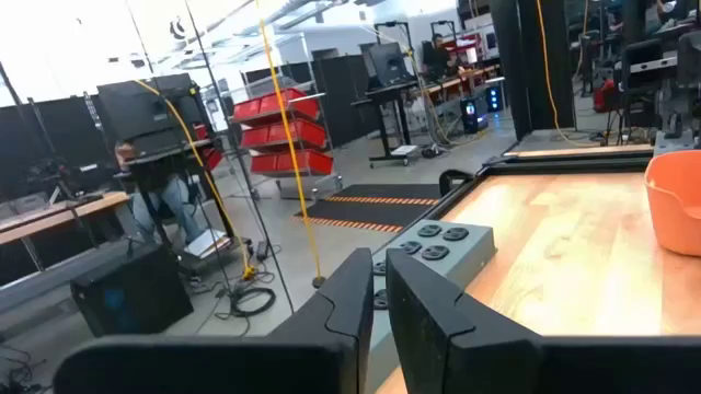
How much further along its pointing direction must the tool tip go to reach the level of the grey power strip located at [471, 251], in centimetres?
About 27.8 centimetres
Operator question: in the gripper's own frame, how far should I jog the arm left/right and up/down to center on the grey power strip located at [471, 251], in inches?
Right: 5.1 inches, down: 5.7 inches
